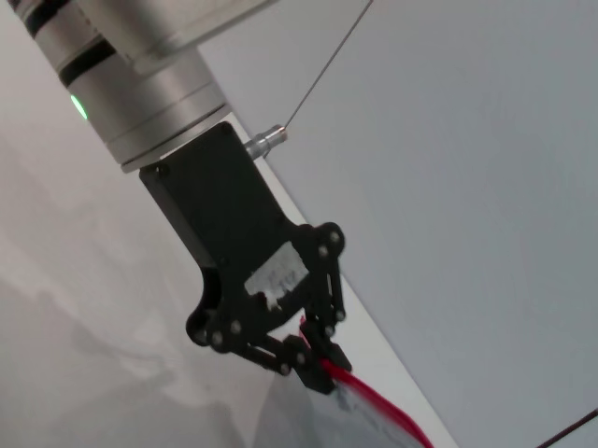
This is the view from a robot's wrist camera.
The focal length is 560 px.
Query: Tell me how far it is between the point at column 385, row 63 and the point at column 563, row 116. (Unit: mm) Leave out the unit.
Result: 171
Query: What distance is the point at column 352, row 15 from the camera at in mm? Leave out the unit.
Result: 549
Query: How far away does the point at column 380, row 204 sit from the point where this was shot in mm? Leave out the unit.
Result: 529
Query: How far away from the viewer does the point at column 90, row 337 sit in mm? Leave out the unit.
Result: 333
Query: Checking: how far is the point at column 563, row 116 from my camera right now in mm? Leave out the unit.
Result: 417
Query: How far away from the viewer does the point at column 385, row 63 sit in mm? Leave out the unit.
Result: 523
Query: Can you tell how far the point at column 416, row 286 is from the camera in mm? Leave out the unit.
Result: 507
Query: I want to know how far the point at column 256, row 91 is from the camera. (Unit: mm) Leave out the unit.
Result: 649
